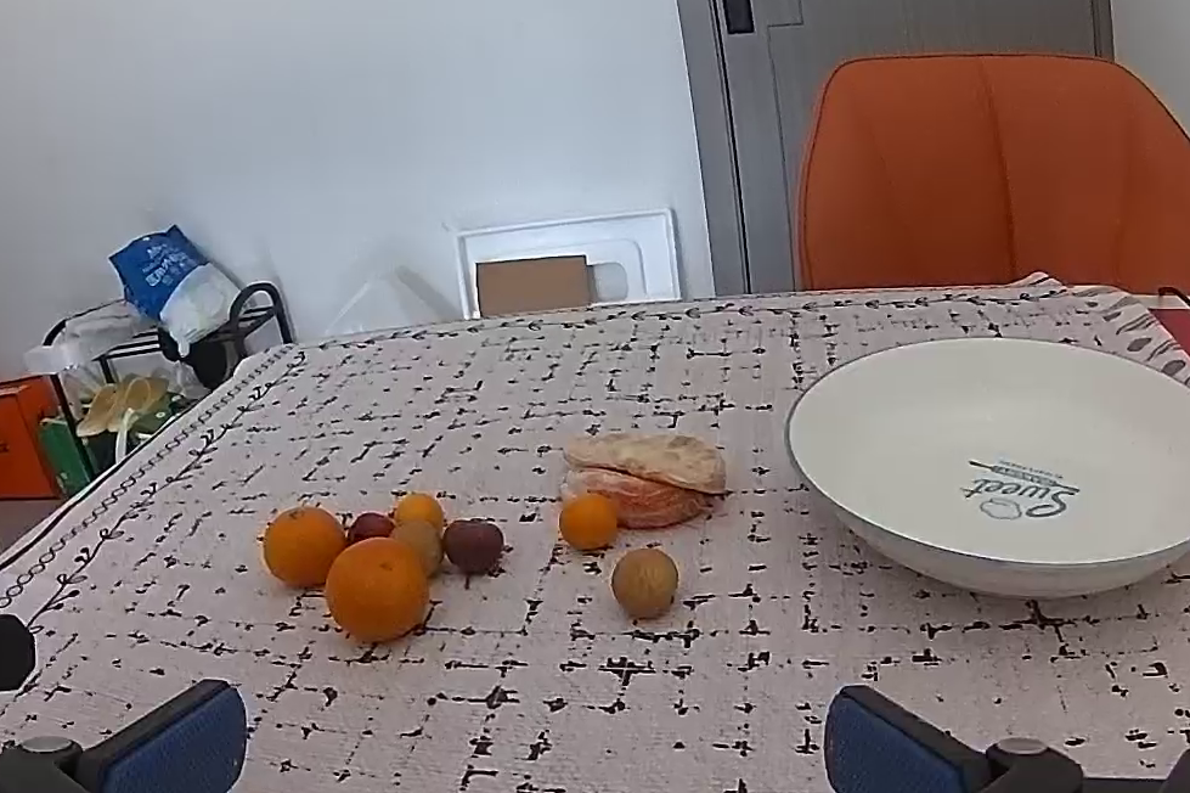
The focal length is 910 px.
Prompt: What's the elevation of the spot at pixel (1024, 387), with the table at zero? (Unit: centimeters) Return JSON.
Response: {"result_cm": 2.2}

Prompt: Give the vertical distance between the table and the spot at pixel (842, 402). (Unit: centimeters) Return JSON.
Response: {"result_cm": 2.9}

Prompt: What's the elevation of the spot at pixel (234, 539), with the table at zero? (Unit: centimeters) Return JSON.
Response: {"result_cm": 0.0}

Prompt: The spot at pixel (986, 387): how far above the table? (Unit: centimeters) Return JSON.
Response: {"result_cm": 2.1}

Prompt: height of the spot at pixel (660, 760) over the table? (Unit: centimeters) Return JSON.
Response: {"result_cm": 0.0}

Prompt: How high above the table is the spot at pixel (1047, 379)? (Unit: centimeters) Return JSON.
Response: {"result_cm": 2.5}

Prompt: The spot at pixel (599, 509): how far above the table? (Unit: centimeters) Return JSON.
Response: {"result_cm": 1.6}

